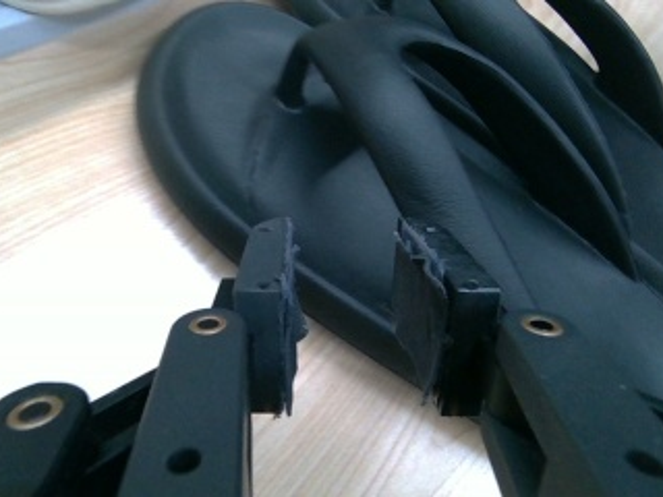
Seen from the camera, the spot at pixel (481, 65) lies at a depth of 18.7 cm.
The spot at pixel (164, 280) sits 15.7 cm from the camera.
The z-distance from the camera to the spot at pixel (262, 90) is 18.4 cm.
